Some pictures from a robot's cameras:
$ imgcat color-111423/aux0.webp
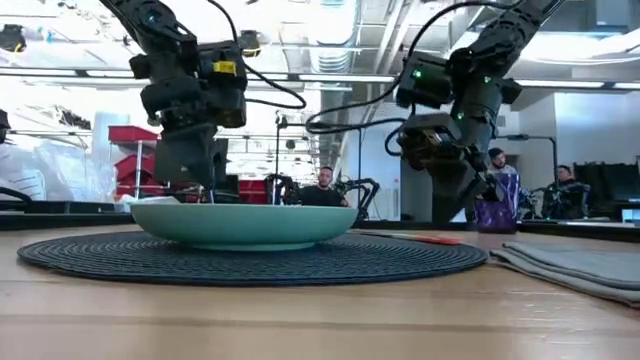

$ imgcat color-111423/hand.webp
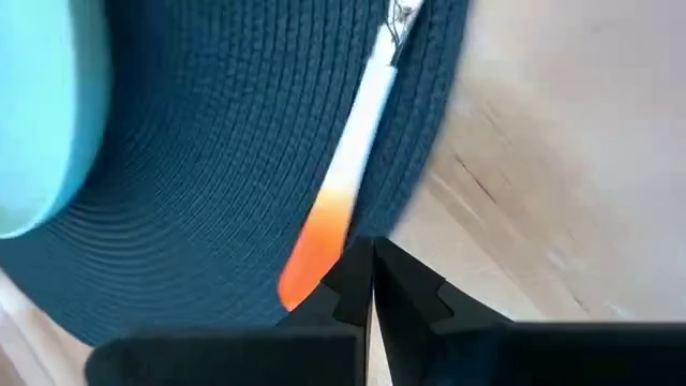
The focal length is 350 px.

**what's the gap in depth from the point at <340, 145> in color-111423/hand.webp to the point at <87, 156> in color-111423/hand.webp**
approx. 3.8 cm

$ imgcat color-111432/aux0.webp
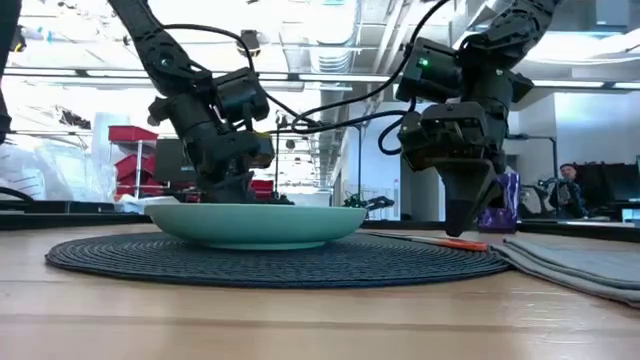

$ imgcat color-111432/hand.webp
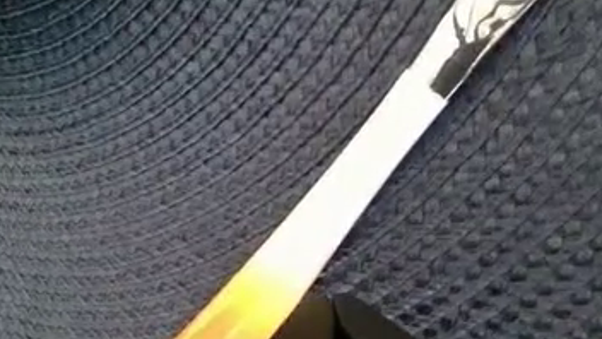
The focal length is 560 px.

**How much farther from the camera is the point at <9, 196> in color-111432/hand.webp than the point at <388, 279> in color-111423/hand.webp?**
7.7 cm

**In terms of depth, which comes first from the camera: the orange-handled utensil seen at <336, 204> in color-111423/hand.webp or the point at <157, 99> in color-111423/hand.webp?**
the orange-handled utensil seen at <336, 204> in color-111423/hand.webp

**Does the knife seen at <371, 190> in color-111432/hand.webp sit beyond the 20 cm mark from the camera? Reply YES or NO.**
NO

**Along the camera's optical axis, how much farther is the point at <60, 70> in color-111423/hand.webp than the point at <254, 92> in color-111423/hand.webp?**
approx. 2.5 cm

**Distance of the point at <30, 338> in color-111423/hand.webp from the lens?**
approx. 26.3 cm

